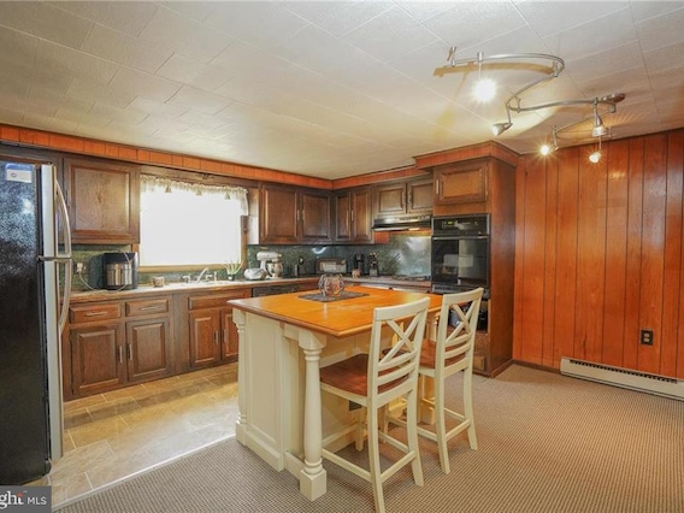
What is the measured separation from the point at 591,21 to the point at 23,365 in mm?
3207

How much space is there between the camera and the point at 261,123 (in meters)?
2.81

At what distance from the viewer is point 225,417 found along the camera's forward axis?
9.15ft

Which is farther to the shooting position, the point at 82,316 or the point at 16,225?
the point at 82,316

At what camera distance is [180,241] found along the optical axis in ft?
13.7

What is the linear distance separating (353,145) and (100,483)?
304 centimetres

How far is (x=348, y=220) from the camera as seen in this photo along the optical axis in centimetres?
514

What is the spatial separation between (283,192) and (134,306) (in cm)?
222

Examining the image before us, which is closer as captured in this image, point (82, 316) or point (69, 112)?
point (69, 112)

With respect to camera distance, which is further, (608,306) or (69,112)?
(608,306)

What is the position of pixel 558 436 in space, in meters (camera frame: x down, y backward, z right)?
(1.22, -2.41, 1.47)

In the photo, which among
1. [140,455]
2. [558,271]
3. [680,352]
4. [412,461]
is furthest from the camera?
[558,271]

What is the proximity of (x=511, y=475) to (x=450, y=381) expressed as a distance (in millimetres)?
1429

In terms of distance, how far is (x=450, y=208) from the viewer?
12.3ft

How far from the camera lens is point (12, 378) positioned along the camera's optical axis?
1947mm

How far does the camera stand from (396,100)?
93.5 inches

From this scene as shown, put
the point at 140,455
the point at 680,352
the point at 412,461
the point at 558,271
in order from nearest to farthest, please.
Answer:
the point at 412,461 → the point at 140,455 → the point at 680,352 → the point at 558,271

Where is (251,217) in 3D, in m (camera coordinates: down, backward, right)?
(-0.50, -4.64, -1.15)

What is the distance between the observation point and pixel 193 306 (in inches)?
147

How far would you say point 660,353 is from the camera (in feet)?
9.92

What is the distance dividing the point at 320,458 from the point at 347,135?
2.43 metres

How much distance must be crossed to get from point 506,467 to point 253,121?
2.86 m

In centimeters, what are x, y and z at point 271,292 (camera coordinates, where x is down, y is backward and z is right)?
(41, -426, -82)
